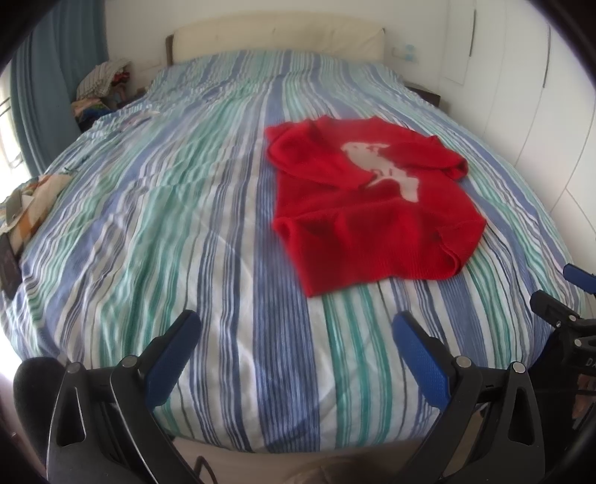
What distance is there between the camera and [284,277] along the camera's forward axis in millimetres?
228

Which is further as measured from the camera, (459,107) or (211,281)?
(459,107)

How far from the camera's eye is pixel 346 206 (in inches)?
11.18

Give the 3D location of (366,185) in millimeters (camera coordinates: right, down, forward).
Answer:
(104, -86, 304)

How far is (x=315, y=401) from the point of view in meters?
0.154

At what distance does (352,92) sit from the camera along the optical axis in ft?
2.655

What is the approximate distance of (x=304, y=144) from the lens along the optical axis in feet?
1.114

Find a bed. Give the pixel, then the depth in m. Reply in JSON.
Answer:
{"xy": [209, 209], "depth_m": 0.295}

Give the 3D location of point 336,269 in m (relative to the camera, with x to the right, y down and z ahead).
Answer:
(0.044, 0.023, 0.227)

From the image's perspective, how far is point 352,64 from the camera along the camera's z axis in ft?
3.768

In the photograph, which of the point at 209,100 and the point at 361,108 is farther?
the point at 209,100

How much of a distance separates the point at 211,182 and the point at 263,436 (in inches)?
13.26

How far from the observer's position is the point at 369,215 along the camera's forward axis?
253 mm

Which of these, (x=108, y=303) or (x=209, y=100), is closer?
(x=108, y=303)

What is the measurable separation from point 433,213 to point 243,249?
0.846ft

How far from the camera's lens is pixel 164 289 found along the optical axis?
21.4cm

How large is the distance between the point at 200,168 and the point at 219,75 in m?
1.208

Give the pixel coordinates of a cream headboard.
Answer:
[279,41]

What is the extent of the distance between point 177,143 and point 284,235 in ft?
1.297
